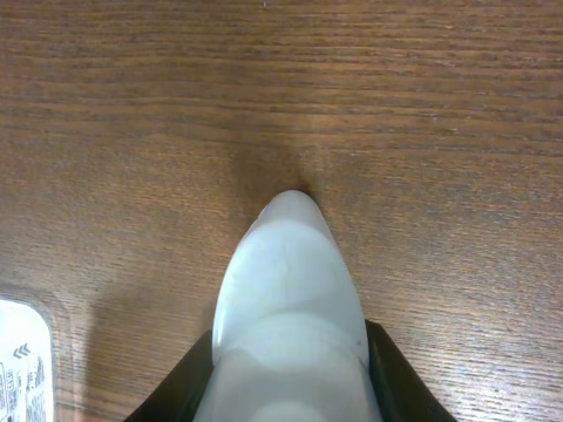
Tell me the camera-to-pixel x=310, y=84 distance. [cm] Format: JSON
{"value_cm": 16.1}
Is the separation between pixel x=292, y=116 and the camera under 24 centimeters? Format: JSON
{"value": true}
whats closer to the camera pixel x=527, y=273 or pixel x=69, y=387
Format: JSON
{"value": "pixel x=527, y=273"}
